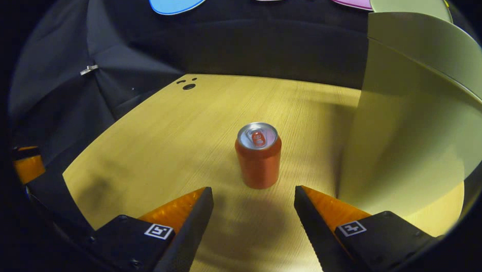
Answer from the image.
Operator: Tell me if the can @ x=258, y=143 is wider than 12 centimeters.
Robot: No
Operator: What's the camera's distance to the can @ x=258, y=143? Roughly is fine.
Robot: It's roughly 8 inches from the lens.
